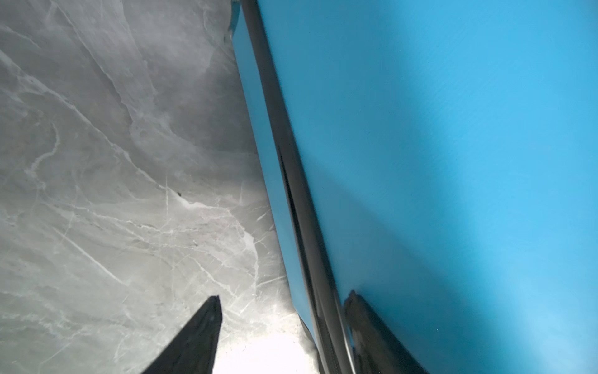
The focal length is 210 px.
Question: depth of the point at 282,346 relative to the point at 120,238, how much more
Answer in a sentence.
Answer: The difference in camera distance, the point at 282,346 minus the point at 120,238, is 4.0 cm.

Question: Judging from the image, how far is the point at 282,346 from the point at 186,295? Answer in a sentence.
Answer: The distance of the point at 282,346 from the point at 186,295 is about 10.9 cm.

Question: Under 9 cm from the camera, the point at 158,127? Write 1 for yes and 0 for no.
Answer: 0

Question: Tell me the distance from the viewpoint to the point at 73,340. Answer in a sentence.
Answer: The range from the camera to the point at 73,340 is 15.7 cm.

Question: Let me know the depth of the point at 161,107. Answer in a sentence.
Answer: The z-distance from the camera to the point at 161,107 is 20.2 cm.

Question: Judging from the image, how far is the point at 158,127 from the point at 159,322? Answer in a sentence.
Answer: The vector from the point at 158,127 to the point at 159,322 has a length of 16.3 cm.

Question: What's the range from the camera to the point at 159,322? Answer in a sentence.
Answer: The point at 159,322 lies at roughly 17.9 cm from the camera.

